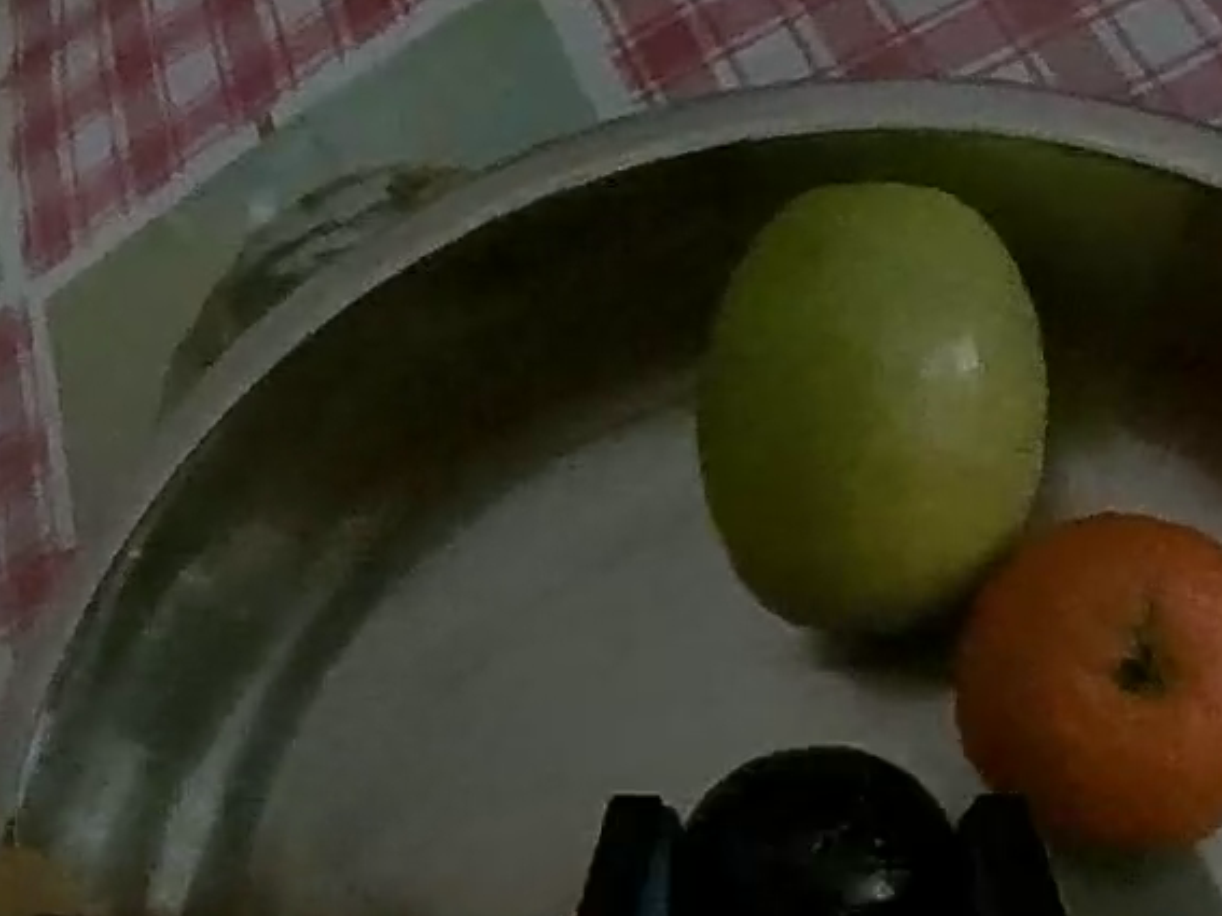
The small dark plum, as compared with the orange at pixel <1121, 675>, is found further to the left in the image.
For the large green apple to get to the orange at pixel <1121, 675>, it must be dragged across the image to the right.
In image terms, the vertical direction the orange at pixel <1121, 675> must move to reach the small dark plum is down.
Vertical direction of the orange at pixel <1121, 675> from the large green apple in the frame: down
